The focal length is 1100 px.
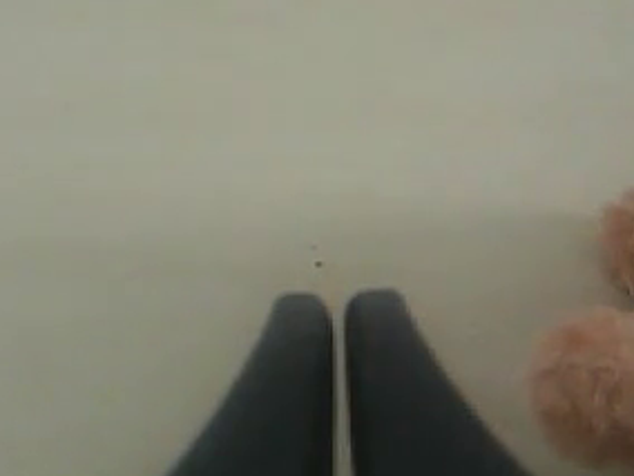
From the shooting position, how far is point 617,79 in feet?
1.78

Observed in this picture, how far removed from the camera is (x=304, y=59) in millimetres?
559

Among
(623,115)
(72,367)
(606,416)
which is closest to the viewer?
(606,416)

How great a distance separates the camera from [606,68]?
55.1 cm

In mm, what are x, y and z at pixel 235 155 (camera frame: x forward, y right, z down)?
(491, -37, -37)

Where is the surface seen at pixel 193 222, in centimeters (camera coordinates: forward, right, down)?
(45.4, -5.1, -0.7)

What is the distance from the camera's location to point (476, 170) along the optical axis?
1.578 ft

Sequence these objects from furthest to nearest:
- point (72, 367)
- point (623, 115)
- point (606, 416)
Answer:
point (623, 115) > point (72, 367) > point (606, 416)

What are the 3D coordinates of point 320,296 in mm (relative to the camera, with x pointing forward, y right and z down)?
(418, 1, 21)

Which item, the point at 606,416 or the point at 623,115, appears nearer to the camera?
the point at 606,416

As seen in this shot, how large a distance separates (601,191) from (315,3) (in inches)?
8.53

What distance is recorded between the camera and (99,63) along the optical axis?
1.830 feet

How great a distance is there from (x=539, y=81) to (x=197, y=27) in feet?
0.61

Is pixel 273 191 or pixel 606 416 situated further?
pixel 273 191

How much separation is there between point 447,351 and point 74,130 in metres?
0.21

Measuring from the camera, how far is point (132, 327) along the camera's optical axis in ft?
1.33

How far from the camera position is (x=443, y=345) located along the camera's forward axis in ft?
1.31

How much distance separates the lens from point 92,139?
0.50 m

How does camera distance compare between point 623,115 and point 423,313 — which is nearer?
point 423,313

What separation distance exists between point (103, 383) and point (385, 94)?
215mm

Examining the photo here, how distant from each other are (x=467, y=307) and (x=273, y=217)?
0.300ft

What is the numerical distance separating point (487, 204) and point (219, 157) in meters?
0.12

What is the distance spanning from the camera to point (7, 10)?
0.60 m
